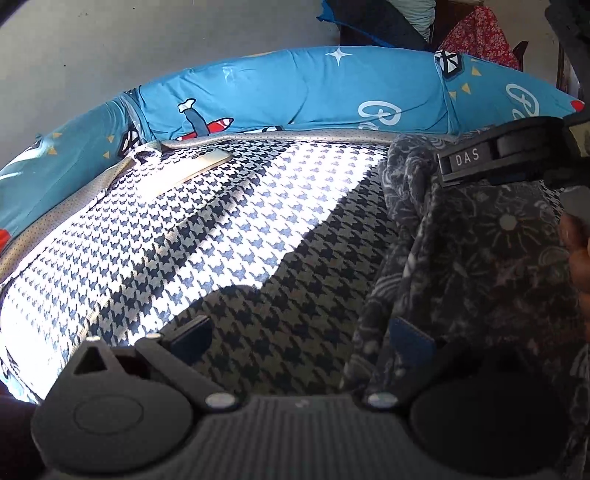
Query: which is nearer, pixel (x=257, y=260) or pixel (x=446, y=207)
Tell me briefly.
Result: Closer: pixel (x=446, y=207)
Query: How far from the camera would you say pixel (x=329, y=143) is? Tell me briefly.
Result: It's about 44.5 cm away.
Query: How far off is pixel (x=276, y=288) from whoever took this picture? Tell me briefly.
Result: Approximately 23.7 cm.
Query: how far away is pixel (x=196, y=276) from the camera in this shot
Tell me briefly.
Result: Roughly 25.5 cm from the viewpoint.
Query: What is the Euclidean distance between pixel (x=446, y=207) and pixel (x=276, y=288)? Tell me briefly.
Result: Best guess: 16.5 cm.
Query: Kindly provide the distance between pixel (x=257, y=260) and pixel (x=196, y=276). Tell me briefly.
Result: approx 6.2 cm
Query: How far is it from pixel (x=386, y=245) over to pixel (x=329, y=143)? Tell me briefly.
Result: Around 26.0 cm, point to point.
